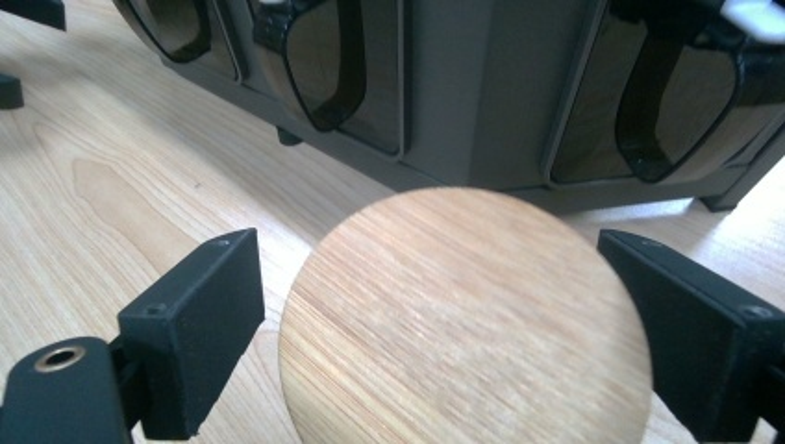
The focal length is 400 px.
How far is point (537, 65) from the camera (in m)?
0.123
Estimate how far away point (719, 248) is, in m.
0.175
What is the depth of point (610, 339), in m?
0.063
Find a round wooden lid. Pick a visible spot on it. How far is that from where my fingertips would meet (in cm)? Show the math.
Where the fingertips would meet: pixel (423, 245), depth ~ 11.2 cm
Round wooden lid: pixel (463, 320), depth ~ 7.8 cm
Forward = object depth - fingertip depth = 7.8 - 11.2 = -3.4 cm
Right of the fingertips ~ 0.5 cm
Down from the fingertips ~ 1.3 cm
Straight-line distance = sqrt(forward**2 + right**2 + down**2) = sqrt((-3.4)**2 + 0.5**2 + 1.3**2) = 3.7 cm
